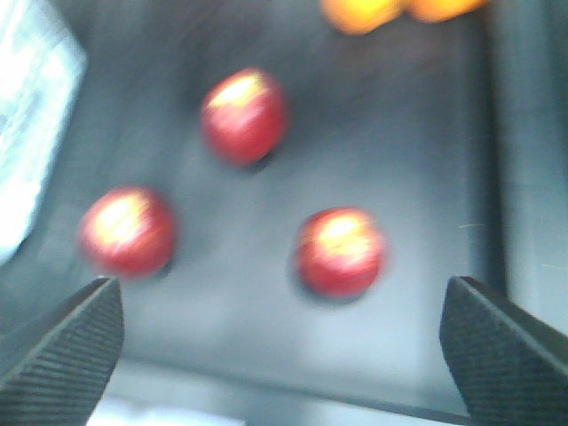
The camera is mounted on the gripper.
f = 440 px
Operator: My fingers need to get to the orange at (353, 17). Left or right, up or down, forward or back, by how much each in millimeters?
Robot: Right by 72 millimeters, up by 81 millimeters and forward by 382 millimeters
